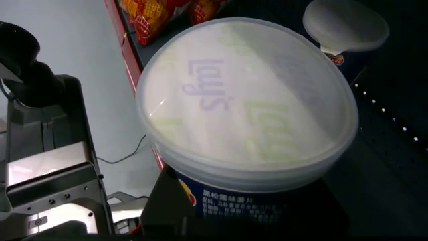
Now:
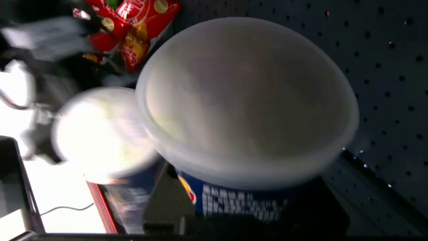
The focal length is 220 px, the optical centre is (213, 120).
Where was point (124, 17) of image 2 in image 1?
out of view
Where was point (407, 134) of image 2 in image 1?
out of view
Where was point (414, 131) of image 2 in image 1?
out of view
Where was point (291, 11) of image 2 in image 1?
out of view
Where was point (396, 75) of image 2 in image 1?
out of view
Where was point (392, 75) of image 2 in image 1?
out of view
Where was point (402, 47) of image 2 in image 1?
out of view
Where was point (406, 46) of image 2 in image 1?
out of view
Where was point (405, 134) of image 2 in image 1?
out of view
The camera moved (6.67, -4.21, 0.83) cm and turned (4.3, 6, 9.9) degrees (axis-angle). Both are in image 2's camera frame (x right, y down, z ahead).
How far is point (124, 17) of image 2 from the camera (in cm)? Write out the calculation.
Same point in image 1: out of view, so can't triangulate
Depth ≈ 45.5 cm
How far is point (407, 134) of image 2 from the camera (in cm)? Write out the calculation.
Same point in image 1: out of view, so can't triangulate
Depth ≈ 23.4 cm
